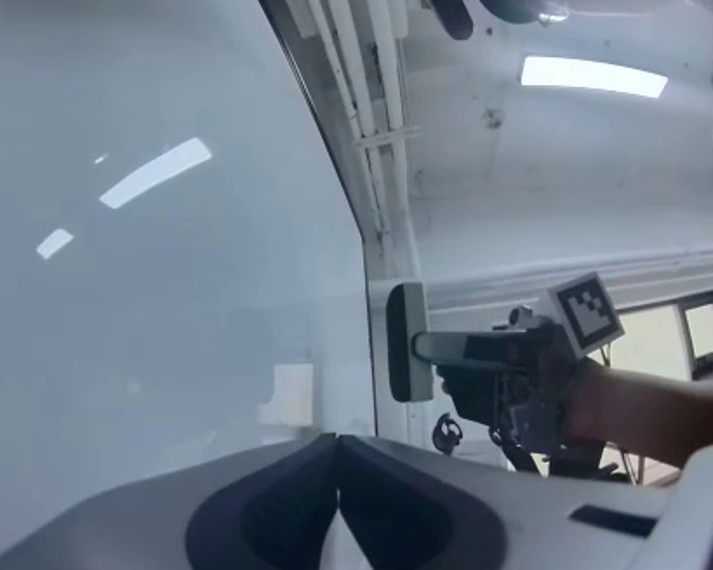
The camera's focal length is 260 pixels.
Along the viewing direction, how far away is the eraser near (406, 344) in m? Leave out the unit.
0.23
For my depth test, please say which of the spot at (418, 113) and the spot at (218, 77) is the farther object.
spot at (418, 113)
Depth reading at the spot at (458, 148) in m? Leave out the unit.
2.34
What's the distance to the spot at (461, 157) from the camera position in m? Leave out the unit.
2.45
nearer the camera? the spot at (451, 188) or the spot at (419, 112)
spot at (419, 112)
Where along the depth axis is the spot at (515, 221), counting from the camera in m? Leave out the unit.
2.41
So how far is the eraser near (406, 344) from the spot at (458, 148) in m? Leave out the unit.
2.70
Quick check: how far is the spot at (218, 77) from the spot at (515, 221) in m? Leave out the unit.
2.87
